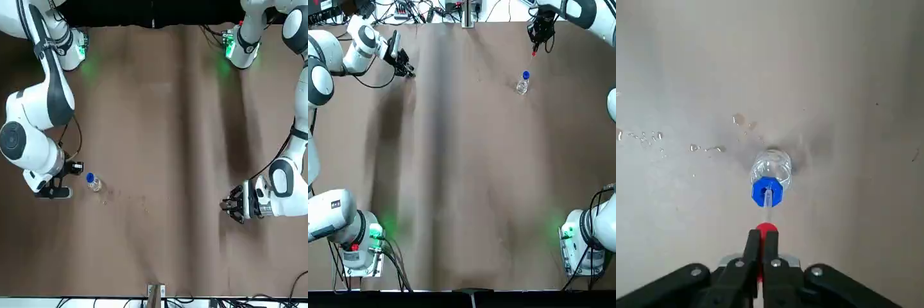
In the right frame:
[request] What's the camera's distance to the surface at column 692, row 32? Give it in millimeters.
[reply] About 345 millimeters.
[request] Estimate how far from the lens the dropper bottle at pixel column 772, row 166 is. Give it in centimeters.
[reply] Somewhere near 31.2 centimeters.
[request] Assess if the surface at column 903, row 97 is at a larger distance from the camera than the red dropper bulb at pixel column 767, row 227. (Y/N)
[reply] Y
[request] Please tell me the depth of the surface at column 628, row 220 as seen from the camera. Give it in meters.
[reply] Roughly 0.429 meters from the viewpoint.
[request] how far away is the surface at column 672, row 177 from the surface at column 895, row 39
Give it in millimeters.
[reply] About 384 millimeters apart.
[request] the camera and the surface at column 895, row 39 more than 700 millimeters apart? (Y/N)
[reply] N
